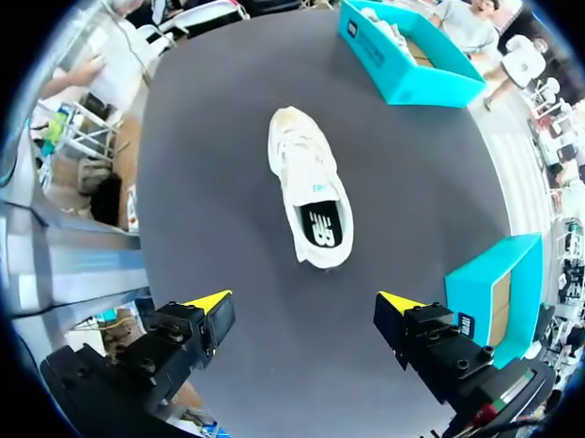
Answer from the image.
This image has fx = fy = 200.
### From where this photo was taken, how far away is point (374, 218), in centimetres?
Around 34.3 cm.

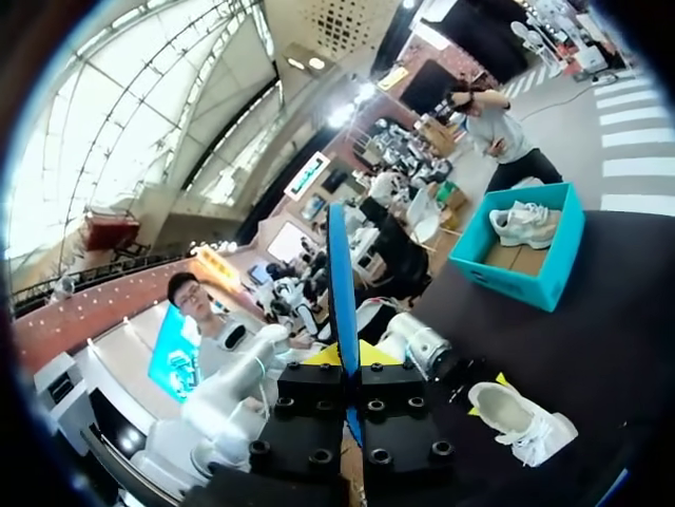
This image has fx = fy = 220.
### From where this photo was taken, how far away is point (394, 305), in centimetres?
Around 159.1 cm.

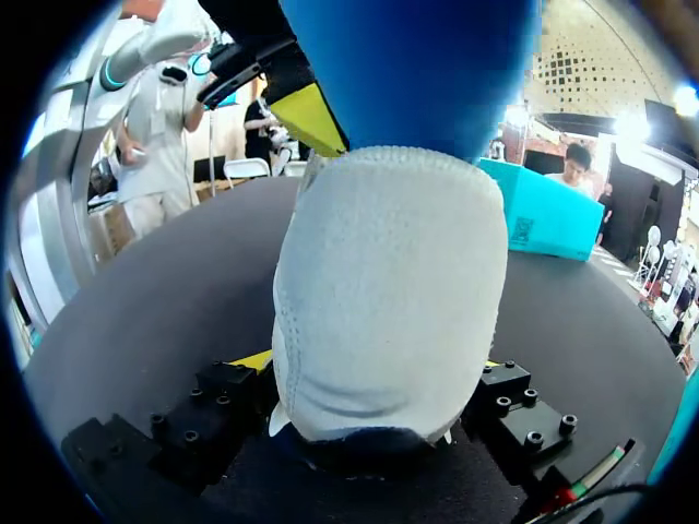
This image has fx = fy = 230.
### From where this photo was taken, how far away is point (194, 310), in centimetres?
Around 15.8 cm.

